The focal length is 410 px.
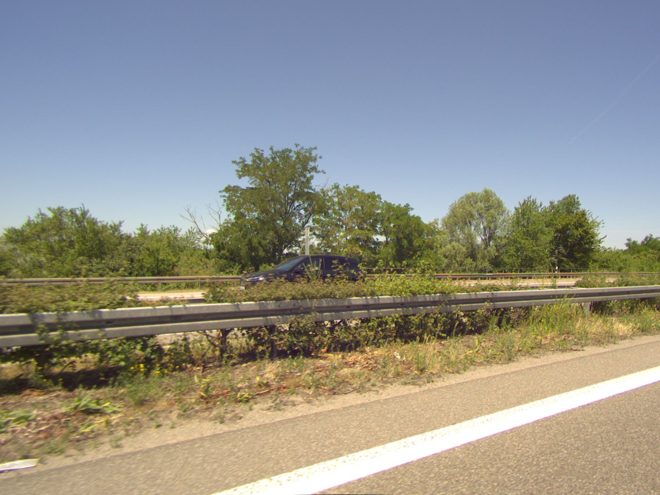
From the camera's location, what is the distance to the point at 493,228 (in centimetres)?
5343

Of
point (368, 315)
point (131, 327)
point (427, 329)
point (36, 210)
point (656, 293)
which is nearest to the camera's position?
point (131, 327)

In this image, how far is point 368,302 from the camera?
19.9ft

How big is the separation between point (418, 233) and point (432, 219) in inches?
110

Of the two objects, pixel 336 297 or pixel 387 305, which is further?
pixel 387 305

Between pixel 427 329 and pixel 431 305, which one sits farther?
pixel 427 329

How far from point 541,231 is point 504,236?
4801mm

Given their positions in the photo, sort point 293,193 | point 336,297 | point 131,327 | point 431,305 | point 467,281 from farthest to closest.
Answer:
1. point 293,193
2. point 467,281
3. point 431,305
4. point 336,297
5. point 131,327

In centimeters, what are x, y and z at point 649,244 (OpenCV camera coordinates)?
(5743, -53, 7068)

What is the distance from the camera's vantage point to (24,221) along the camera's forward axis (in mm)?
24794

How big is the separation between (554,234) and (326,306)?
5443 cm

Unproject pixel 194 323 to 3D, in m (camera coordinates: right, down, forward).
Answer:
(-1.56, 0.84, 4.77)

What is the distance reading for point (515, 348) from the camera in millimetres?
6219

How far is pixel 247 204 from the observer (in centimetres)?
2896

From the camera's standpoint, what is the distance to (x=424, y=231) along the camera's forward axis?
36.2 metres

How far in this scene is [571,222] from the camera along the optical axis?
4970 cm

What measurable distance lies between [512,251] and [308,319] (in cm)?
5061

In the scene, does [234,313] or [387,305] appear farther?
[387,305]

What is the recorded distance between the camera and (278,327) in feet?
17.8

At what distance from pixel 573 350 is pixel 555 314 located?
7.26ft

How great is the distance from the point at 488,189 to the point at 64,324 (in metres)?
55.2

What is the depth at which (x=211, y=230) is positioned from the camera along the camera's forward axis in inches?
1165

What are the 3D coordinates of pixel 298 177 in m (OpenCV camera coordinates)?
(-2.40, -5.24, 31.79)
